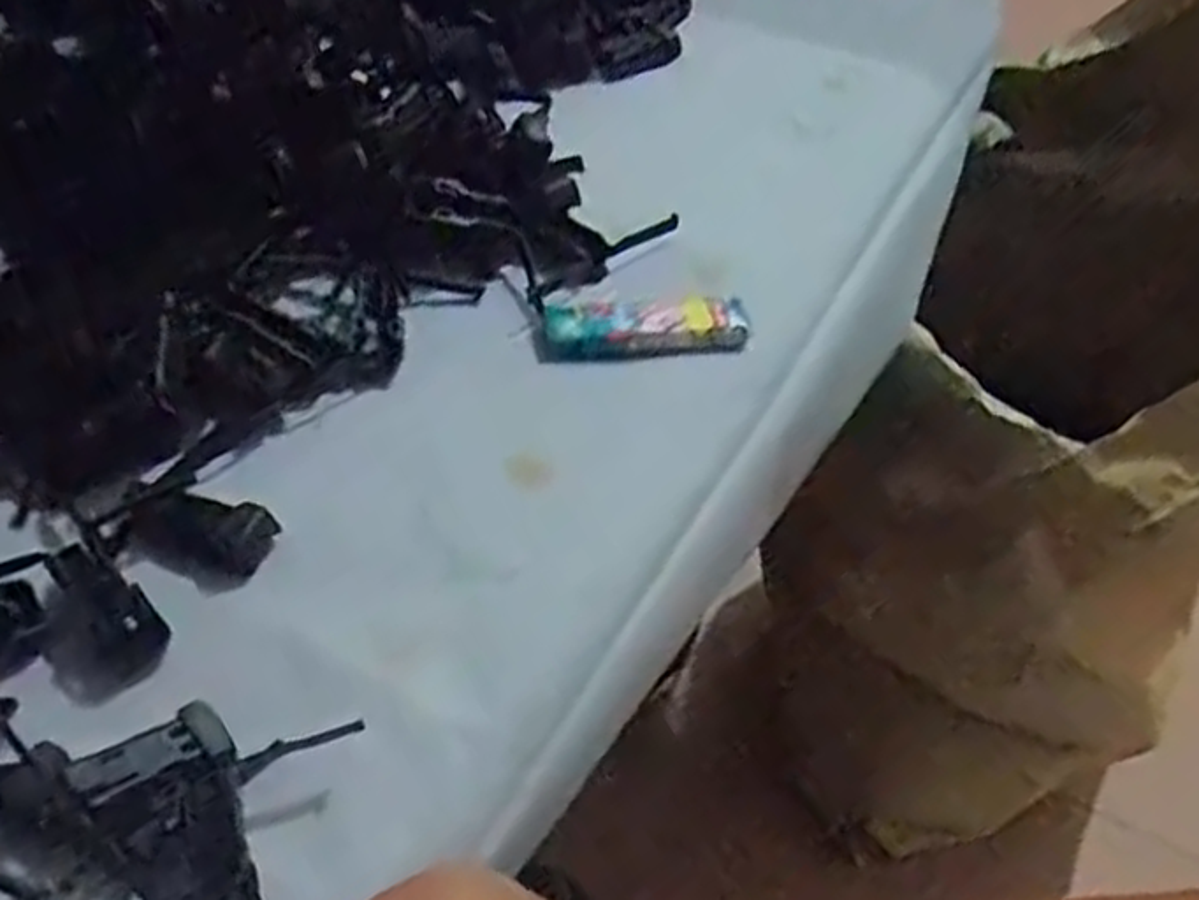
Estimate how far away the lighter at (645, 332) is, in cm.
45.6
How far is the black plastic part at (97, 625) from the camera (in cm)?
35.0
